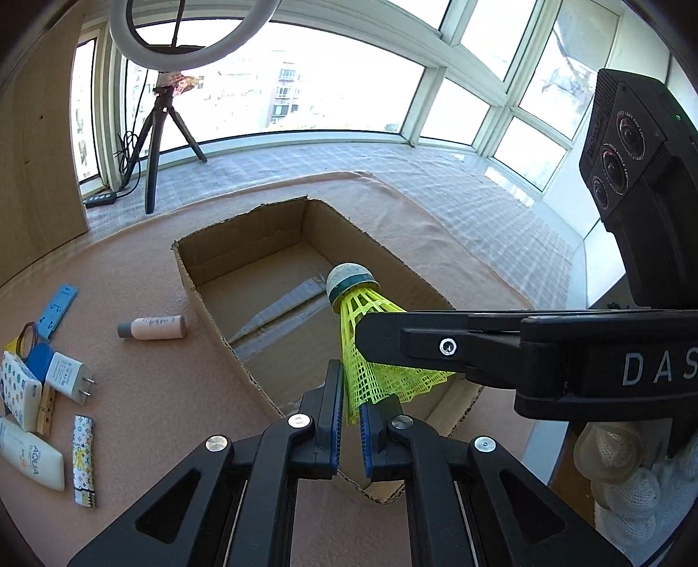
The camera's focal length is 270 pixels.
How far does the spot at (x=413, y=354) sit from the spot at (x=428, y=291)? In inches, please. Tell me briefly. About 6.8 in.
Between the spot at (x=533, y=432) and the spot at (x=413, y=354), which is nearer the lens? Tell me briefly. The spot at (x=413, y=354) is closer.
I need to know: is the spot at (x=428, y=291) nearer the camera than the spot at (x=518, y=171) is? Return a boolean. true
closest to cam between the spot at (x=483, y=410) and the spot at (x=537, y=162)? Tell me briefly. I'd say the spot at (x=483, y=410).
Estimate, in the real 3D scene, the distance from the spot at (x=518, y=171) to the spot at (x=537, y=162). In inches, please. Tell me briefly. About 5.5 in apart.
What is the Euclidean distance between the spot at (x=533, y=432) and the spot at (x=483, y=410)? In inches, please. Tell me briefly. 3.5 in
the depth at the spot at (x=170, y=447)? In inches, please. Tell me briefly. 5.9 in from the camera.
